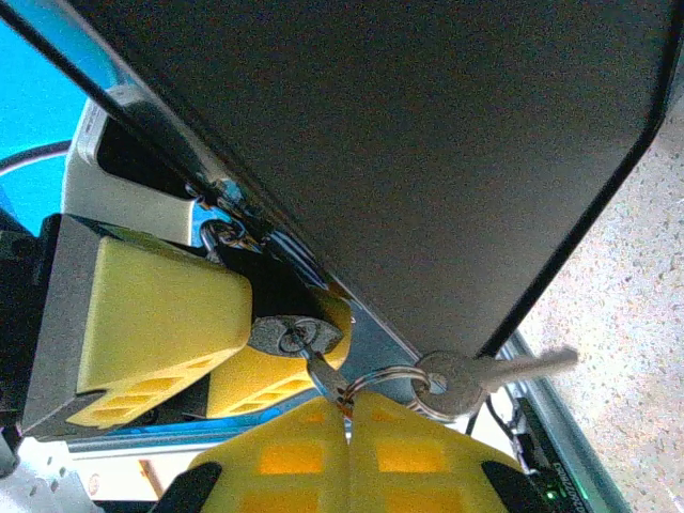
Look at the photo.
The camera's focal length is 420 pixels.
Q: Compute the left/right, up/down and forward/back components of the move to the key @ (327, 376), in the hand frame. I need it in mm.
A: left: 5 millimeters; up: 6 millimeters; forward: 6 millimeters
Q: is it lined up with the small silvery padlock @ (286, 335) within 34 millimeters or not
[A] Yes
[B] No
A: A
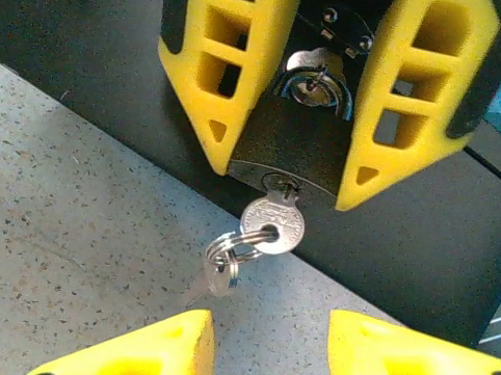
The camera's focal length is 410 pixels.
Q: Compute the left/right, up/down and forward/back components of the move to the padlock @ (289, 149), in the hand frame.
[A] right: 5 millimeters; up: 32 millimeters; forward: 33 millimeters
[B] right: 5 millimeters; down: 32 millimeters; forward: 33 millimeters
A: A
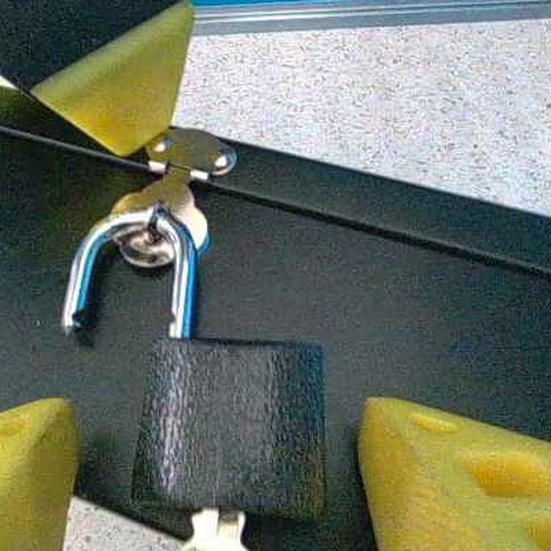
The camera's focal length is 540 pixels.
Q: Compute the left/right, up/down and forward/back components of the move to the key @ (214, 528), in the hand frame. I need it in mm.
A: left: 0 millimeters; down: 5 millimeters; back: 16 millimeters
